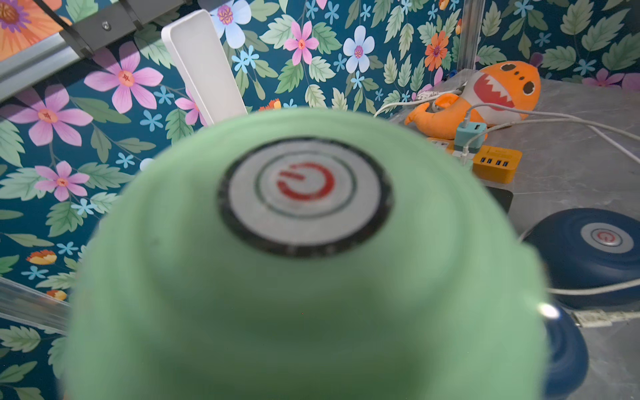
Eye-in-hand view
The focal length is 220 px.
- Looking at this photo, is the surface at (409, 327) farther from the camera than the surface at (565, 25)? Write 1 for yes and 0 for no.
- 0
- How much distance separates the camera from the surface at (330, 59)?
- approx. 496mm
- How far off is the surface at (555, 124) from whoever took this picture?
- approx. 437mm
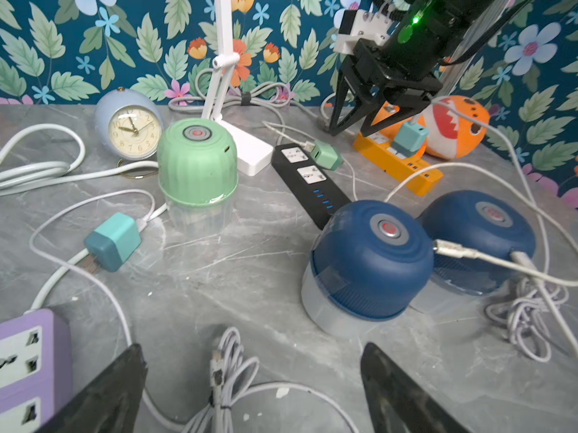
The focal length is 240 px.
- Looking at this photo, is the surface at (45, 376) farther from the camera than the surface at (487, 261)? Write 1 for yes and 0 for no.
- 0
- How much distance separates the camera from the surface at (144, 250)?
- approx. 260mm
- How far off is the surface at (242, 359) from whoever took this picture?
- approx. 209mm
